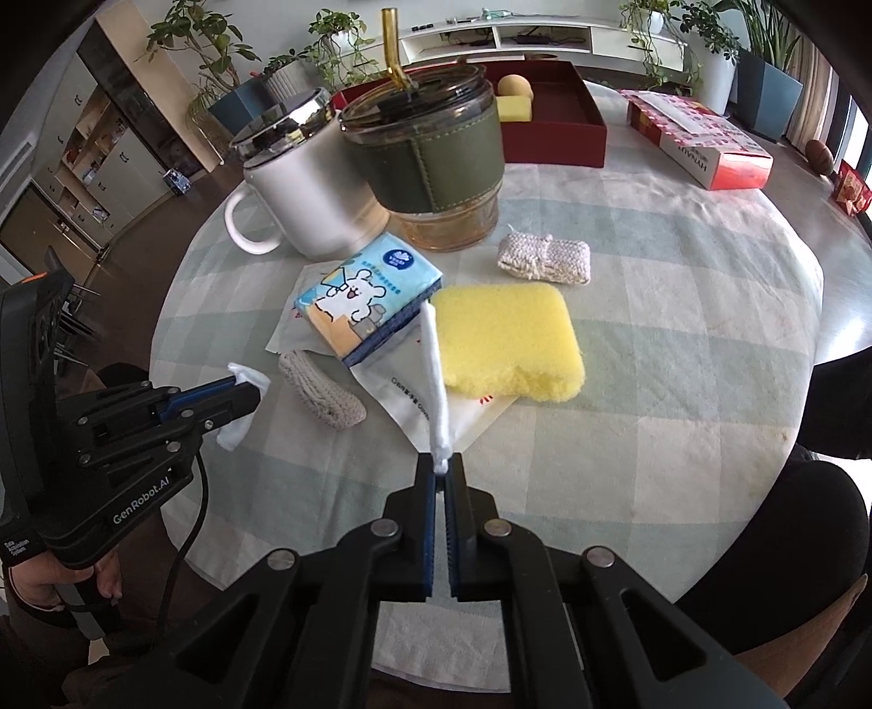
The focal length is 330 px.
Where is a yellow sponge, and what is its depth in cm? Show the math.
Location: (504, 338)
Endpoints: (506, 284), (509, 394)
Apparent size = sqrt((509 - 506)^2 + (394 - 284)^2) = 110 px
True size: about 5.2 cm
Distance from the camera = focal length * true size / apparent size = 330 * 5.2 / 110 = 15.6 cm
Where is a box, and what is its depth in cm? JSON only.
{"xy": [567, 131], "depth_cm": 19.7}
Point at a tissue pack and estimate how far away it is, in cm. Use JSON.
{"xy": [376, 289], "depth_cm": 17.8}
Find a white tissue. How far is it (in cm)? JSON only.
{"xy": [231, 434], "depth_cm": 16.8}
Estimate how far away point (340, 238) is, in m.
0.218
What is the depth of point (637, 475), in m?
0.135
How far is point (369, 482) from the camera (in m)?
0.165
